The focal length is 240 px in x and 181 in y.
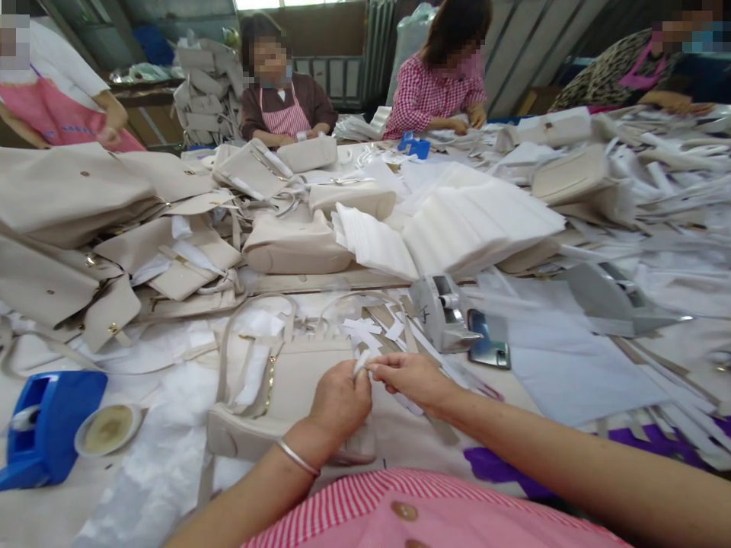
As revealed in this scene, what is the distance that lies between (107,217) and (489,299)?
92.2 centimetres

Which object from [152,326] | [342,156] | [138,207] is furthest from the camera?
[342,156]

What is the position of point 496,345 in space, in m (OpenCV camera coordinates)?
(0.276, 0.207, 0.576)

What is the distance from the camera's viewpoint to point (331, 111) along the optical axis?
1.224 m

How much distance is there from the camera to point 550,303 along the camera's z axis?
675 millimetres

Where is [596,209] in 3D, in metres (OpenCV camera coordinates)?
(0.608, -0.230, 0.772)

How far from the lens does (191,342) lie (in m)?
0.484

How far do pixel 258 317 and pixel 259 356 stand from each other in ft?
0.432

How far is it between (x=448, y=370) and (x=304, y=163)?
3.807 ft

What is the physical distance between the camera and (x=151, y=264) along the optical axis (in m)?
0.484

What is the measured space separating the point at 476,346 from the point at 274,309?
46.8 cm

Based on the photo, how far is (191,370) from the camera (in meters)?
0.437

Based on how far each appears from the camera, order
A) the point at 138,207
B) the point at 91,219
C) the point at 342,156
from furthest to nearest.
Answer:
the point at 342,156, the point at 138,207, the point at 91,219

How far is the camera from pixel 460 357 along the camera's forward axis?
558mm

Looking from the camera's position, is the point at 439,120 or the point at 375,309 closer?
the point at 375,309

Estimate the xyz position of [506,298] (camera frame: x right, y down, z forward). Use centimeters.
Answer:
(34.3, 8.2, 67.2)

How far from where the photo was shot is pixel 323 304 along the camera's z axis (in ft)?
1.919

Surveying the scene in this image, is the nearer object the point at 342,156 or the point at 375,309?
the point at 375,309

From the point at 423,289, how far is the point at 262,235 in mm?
408

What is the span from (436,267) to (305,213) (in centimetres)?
51.9

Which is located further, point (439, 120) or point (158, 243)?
point (439, 120)

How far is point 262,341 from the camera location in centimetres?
47.7

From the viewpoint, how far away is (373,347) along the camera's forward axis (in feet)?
1.724
